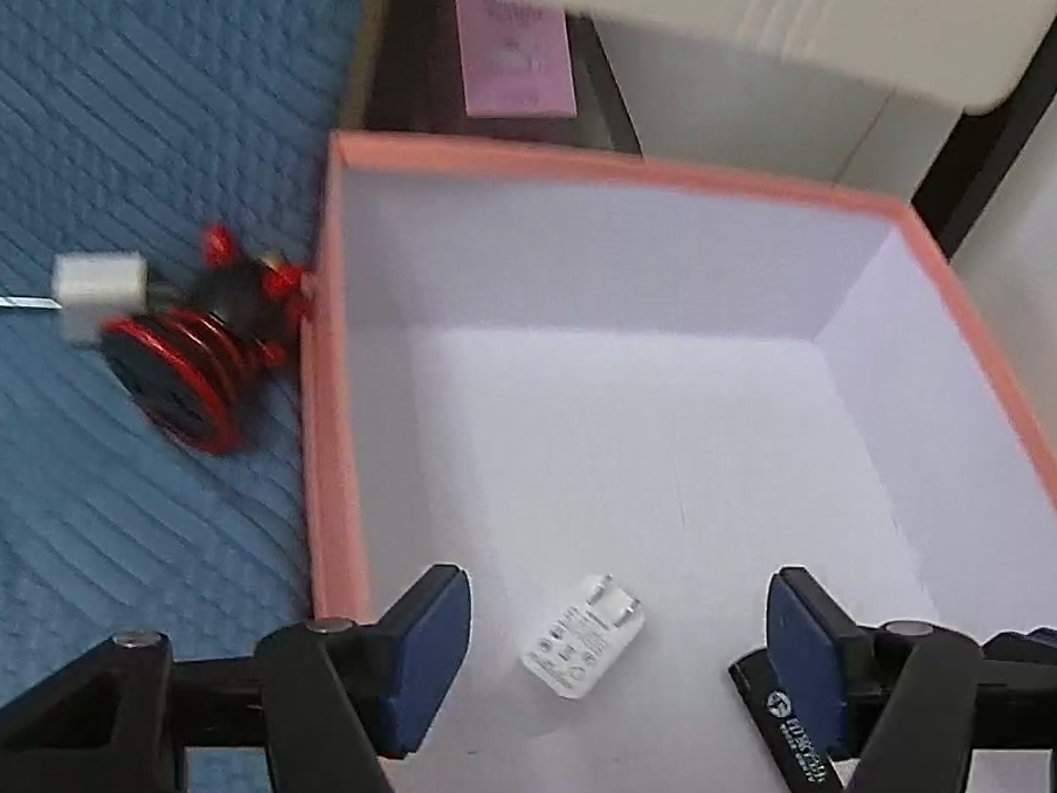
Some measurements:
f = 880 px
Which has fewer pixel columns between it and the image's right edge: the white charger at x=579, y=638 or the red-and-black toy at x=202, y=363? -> The white charger
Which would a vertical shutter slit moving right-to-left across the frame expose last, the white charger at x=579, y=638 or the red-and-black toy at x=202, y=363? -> The red-and-black toy
